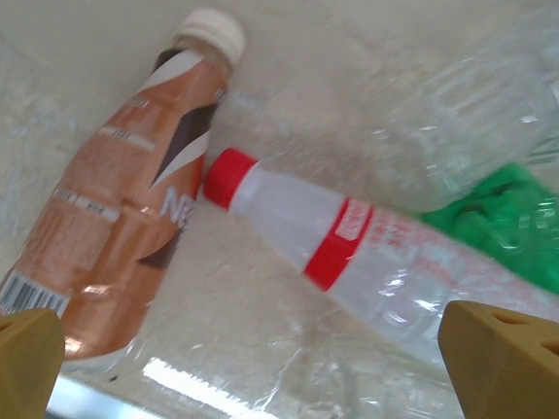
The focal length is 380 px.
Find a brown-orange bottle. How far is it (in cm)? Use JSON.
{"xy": [95, 258], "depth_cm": 13.8}
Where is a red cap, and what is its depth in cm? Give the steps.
Location: (231, 166)
Edge pixels: (211, 200), (241, 151)
Size in pixels = √((241 − 211)² + (200 − 151)²) = 57 px
Physical size ≈ 2.8 cm
Depth = focal length × physical size ÷ size in pixels = 380 × 2.8 ÷ 57 = 18.7 cm
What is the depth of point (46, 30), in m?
0.195
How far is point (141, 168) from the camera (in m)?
0.147
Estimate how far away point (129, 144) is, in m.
0.150
